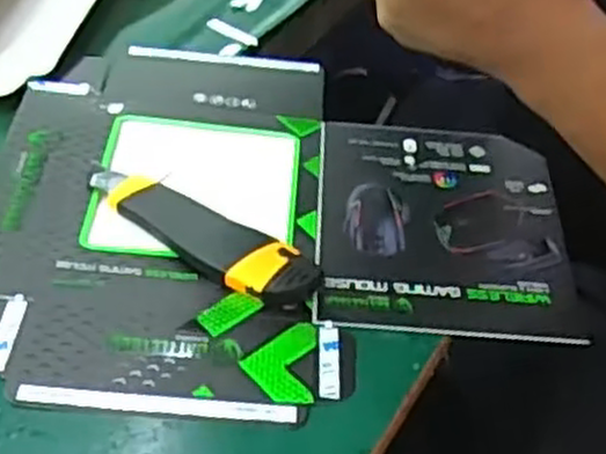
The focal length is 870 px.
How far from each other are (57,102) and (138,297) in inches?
7.37

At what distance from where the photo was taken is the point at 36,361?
45.7 cm

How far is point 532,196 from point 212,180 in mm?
213

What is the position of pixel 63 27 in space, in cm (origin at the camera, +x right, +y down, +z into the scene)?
(-18.7, -15.6, 67.6)

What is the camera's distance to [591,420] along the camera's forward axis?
0.68 metres

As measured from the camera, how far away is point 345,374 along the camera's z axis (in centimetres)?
46.8

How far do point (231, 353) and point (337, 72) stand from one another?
609mm

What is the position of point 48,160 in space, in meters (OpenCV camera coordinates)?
(-0.165, -0.043, 0.562)

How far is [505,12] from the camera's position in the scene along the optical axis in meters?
0.41

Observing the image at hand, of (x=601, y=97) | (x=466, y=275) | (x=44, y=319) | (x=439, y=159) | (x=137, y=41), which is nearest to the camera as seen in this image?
(x=601, y=97)

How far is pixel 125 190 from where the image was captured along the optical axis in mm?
537

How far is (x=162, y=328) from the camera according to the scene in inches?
18.87

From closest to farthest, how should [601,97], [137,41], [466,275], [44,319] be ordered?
[601,97] < [44,319] < [466,275] < [137,41]

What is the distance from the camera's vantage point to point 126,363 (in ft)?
1.52

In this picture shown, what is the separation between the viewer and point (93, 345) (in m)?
0.47

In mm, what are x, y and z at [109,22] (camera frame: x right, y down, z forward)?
(-155, -164, 695)

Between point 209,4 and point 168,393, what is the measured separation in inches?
15.02

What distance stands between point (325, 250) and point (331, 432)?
0.406 feet

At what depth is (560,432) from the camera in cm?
69.3

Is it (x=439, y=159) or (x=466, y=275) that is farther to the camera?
(x=439, y=159)

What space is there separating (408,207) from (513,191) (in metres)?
0.08

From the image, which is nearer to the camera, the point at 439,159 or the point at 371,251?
the point at 371,251

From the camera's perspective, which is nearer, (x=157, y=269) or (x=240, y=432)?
(x=240, y=432)
